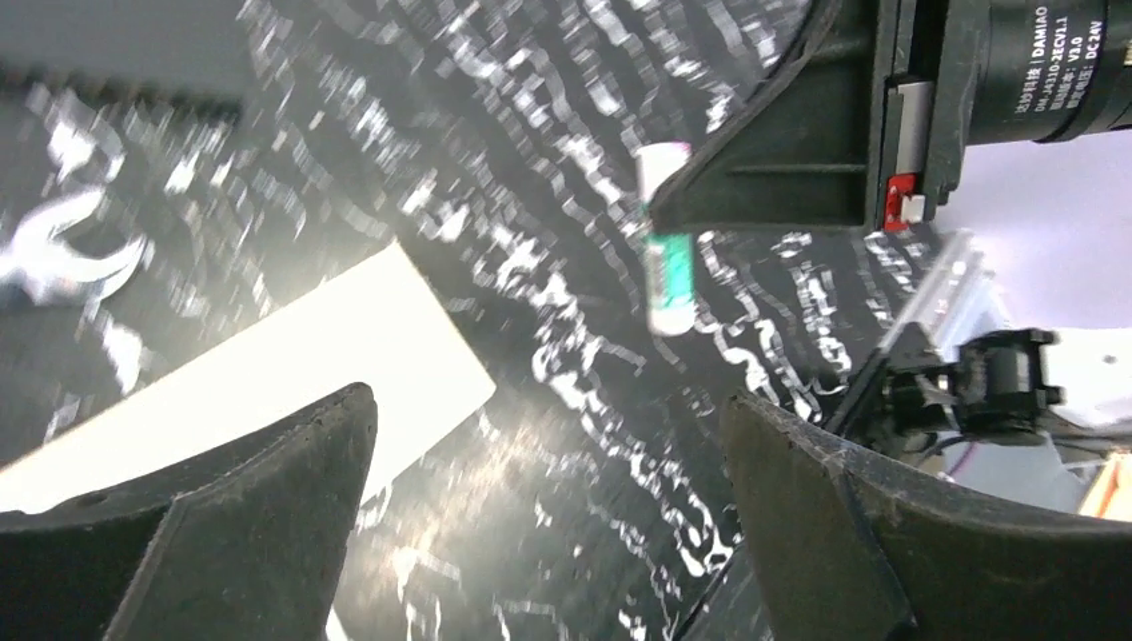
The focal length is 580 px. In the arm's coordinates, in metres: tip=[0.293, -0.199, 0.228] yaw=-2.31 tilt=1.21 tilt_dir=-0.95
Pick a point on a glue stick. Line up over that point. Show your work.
Glue stick: pixel (662, 156)
Where the gripper would land: (369, 445)
Gap right in the image ≈ 0.069 m
Gap up in the image ≈ 0.107 m
Image right, in the arm's axes = (cos(yaw), sin(yaw)) = (cos(-2.31), sin(-2.31)) = (-0.674, -0.739)
Image up, in the arm's axes = (-sin(yaw), cos(yaw)) = (0.739, -0.674)
Move = gap right × image right + gap up × image up = 0.069 × (-0.674, -0.739) + 0.107 × (0.739, -0.674) = (0.033, -0.123) m
Goal = tip + move = (0.293, -0.199) + (0.033, -0.123) = (0.326, -0.322) m
Length of the move = √(0.033² + (-0.123)²) = 0.127 m
Lined up to begin with (within 0.02 m)? 0.127 ≥ 0.02, so no
